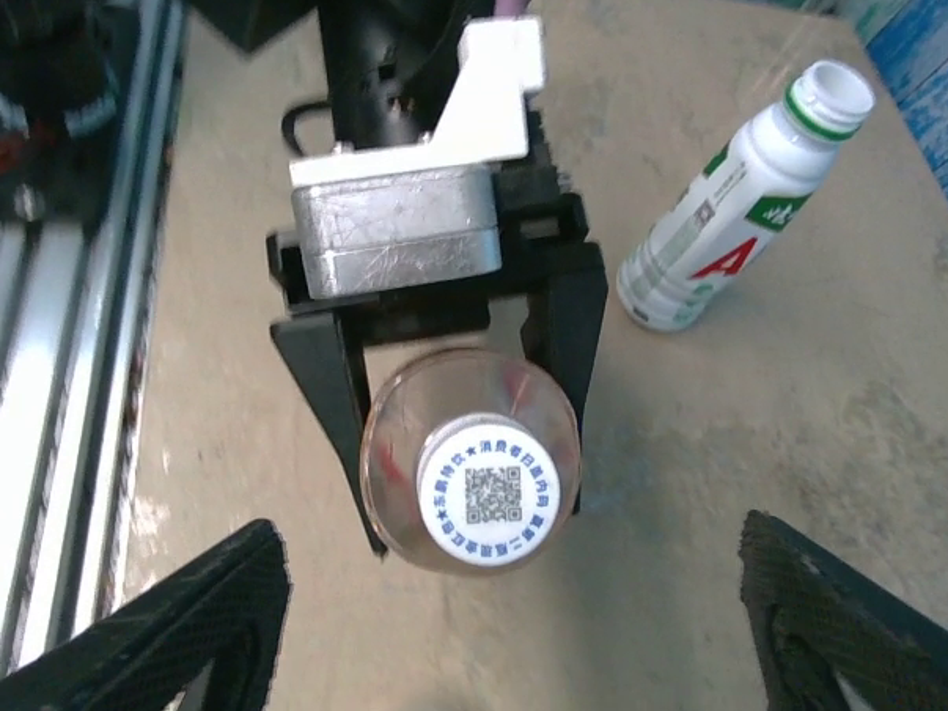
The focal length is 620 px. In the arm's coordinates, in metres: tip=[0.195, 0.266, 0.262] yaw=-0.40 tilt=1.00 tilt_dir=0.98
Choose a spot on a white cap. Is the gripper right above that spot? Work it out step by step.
White cap: pixel (491, 496)
Going straight down, the gripper lands at: (466, 576)
Error right in the image ≈ 0.003 m
Error up in the image ≈ 0.015 m
Image right, in the arm's axes = (cos(yaw), sin(yaw)) = (cos(-0.40), sin(-0.40)) = (0.921, -0.389)
Image up, in the arm's axes = (-sin(yaw), cos(yaw)) = (0.389, 0.921)
Move = error right × image right + error up × image up = 0.003 × (0.921, -0.389) + 0.015 × (0.389, 0.921) = (0.009, 0.013) m
New position = tip + move = (0.195, 0.266) + (0.009, 0.013) = (0.204, 0.279) m
Length of the move = √(0.009² + 0.013²) = 0.016 m
Lined up (within 0.02 m)? 0.016 < 0.02, so yes
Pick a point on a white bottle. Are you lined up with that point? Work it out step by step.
White bottle: pixel (752, 186)
Going straight down, the gripper lands at: (466, 576)
Error right in the image ≈ 0.163 m
Error up in the image ≈ 0.209 m
Image right, in the arm's axes = (cos(yaw), sin(yaw)) = (cos(-0.40), sin(-0.40)) = (0.921, -0.389)
Image up, in the arm's axes = (-sin(yaw), cos(yaw)) = (0.389, 0.921)
Move = error right × image right + error up × image up = 0.163 × (0.921, -0.389) + 0.209 × (0.389, 0.921) = (0.231, 0.129) m
New position = tip + move = (0.195, 0.266) + (0.231, 0.129) = (0.426, 0.395) m
Length of the move = √(0.231² + 0.129²) = 0.265 m
Lined up (within 0.02 m)? 0.265 ≥ 0.02, so no
